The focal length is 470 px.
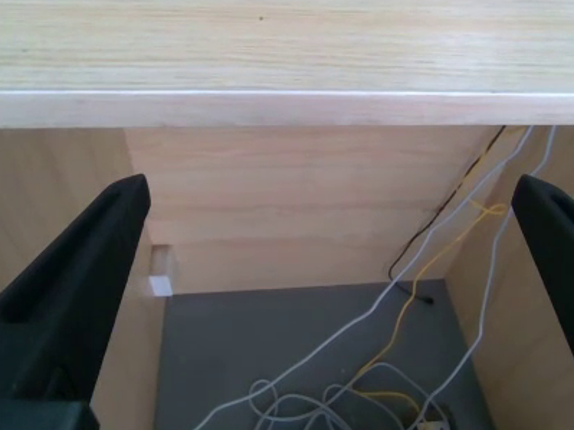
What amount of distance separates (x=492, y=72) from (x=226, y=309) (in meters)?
1.033

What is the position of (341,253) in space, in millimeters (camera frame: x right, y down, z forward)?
(132, 94, 1128)

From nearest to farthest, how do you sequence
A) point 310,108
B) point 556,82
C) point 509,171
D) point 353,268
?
point 310,108, point 556,82, point 509,171, point 353,268

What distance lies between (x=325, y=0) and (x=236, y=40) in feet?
0.225

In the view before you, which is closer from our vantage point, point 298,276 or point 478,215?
point 478,215

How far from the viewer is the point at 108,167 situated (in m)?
0.692

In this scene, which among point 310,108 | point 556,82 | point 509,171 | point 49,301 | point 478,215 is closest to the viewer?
point 49,301

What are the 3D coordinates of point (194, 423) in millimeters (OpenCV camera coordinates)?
(-192, 439, 1008)

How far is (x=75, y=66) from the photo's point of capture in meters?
0.187

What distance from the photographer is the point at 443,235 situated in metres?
1.094

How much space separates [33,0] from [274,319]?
100.3 cm

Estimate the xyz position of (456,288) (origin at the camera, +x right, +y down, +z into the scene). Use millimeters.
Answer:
(429, 186, 1185)

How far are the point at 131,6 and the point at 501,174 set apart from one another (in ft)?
2.962

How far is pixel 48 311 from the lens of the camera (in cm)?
8.4

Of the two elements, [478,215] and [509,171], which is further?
[478,215]

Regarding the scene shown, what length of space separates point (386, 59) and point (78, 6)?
146 millimetres

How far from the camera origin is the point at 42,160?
0.475 metres

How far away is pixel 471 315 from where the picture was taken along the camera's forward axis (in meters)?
1.125

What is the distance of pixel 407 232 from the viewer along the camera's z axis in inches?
42.89

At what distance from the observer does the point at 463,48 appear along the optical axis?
8.81 inches

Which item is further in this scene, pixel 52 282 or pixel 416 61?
pixel 416 61

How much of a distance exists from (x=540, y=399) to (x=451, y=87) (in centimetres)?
91.5

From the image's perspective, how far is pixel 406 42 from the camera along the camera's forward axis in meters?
0.223
